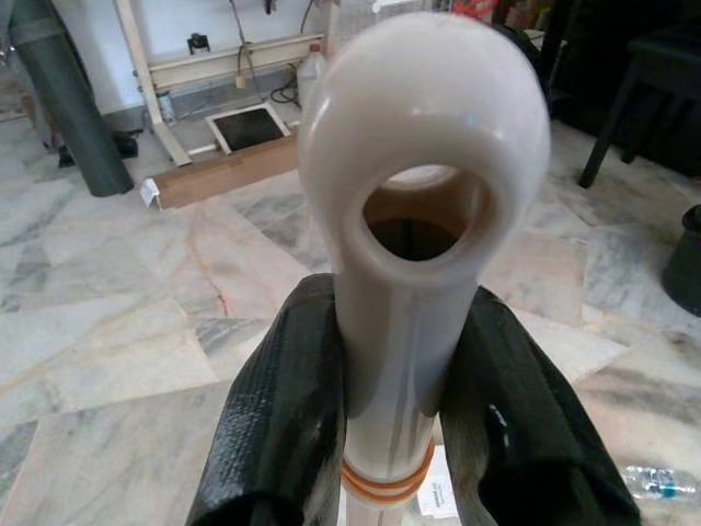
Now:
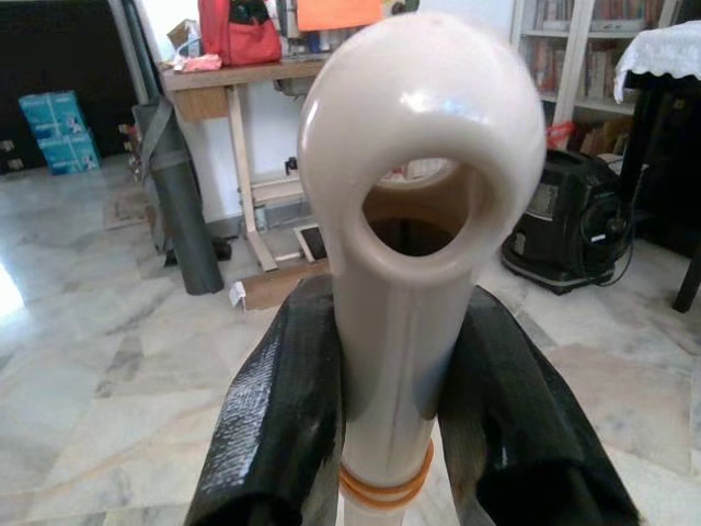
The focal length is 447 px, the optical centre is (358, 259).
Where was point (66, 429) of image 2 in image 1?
out of view
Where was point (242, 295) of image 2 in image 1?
[155, 193]
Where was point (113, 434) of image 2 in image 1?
[30, 347]
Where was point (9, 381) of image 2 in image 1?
out of view
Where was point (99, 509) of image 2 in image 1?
[28, 418]
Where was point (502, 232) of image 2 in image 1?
on the gripper
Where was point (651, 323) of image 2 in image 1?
[558, 199]
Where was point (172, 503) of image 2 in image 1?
[109, 403]
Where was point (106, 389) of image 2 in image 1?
[13, 303]
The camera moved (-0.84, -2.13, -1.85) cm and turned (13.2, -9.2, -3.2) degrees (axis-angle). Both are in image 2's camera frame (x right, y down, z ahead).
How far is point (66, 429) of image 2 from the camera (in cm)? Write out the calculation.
Same point in image 1: out of view, so can't triangulate
Depth ≈ 106.0 cm
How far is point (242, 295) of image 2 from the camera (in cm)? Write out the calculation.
Same point in image 1: (155, 193)
Lens distortion: small
Without the rotation = (155, 193) rotated by (-13.2, 9.2, 3.2) degrees = (239, 289)
Disparity in y = 289 - 295 = -6 px, too small to triangulate
Depth ≈ 138.8 cm
